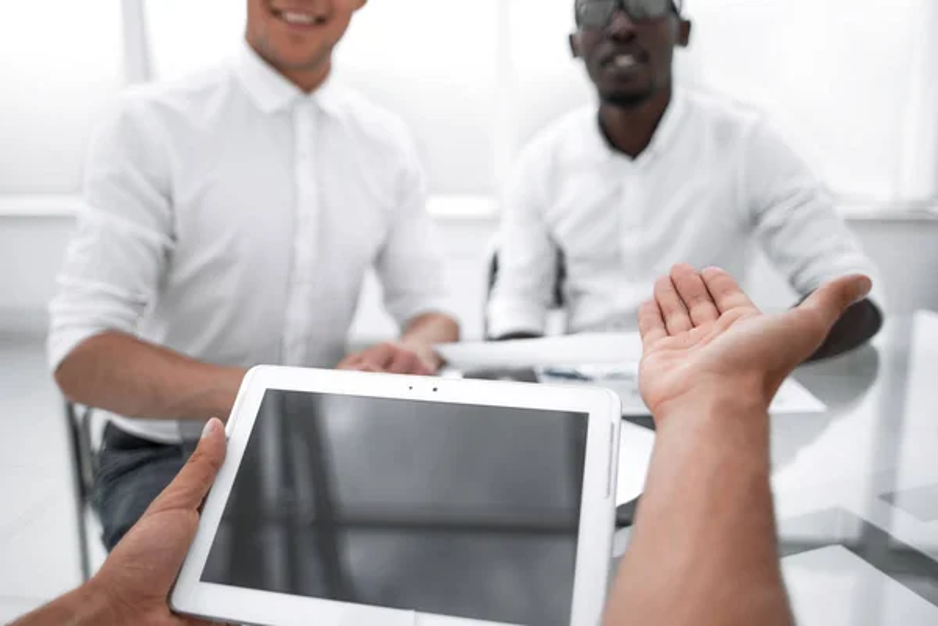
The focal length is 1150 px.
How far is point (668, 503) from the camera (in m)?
0.85
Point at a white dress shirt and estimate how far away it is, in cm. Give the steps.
Location: (246, 224)
Opposite edges: (64, 265), (424, 183)
Apparent span = √((424 − 64)² + (265 − 183)²) = 369 px
Actual span ≈ 48.0 cm
Depth = focal length × actual span / apparent span = 1150 × 48.0 / 369 = 149.6 cm
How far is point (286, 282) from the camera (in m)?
1.51
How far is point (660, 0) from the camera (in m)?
1.53
